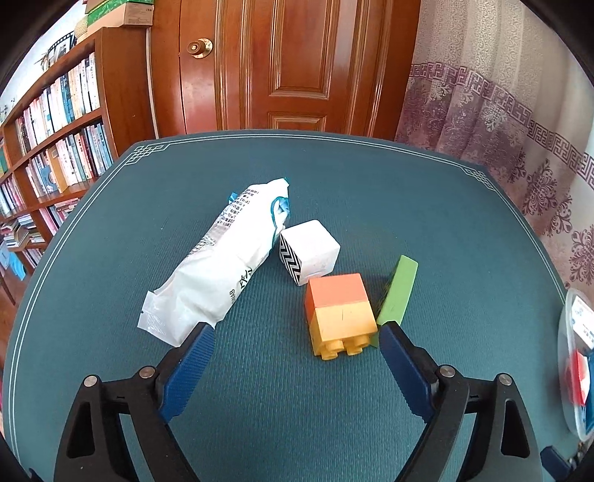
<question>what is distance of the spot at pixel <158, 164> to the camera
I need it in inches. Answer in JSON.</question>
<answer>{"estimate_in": 10.7}</answer>
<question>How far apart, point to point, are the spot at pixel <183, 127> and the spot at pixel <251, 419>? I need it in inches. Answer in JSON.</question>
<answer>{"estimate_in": 33.0}</answer>
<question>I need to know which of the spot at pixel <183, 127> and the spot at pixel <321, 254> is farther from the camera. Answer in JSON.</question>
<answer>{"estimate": "spot at pixel <183, 127>"}</answer>
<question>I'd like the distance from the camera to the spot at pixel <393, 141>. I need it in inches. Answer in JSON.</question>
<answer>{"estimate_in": 27.1}</answer>
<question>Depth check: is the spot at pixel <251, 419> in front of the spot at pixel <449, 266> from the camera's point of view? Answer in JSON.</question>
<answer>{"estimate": true}</answer>
